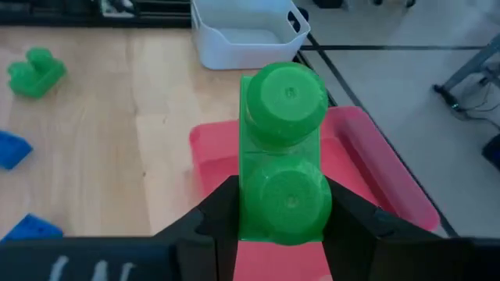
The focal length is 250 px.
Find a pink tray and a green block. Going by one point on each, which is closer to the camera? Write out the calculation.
Pink tray: at (362, 164), depth ≈ 36.5 cm
Green block: at (285, 200), depth ≈ 7.3 cm
Compare the depths: 7.3 < 36.5
Closer: green block
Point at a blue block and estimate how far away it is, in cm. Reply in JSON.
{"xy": [16, 148], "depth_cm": 25.8}
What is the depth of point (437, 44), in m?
2.558
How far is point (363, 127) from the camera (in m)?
0.352
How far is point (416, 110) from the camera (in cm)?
184.7
